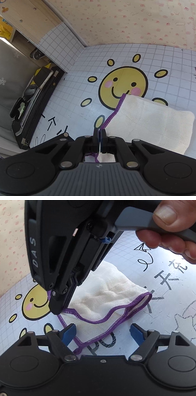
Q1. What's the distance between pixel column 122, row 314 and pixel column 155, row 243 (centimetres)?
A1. 11.9 cm.

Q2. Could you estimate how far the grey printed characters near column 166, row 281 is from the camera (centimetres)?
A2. 19.9 cm.

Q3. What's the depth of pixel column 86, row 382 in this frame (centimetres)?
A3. 4.2 cm.

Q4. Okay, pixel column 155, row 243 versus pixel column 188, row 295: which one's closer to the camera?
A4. Pixel column 155, row 243.

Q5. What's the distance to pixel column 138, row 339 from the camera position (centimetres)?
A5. 11.2 cm.

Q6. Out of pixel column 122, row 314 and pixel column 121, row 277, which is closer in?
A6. Pixel column 122, row 314.

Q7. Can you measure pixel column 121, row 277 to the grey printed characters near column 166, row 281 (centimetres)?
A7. 9.7 cm.

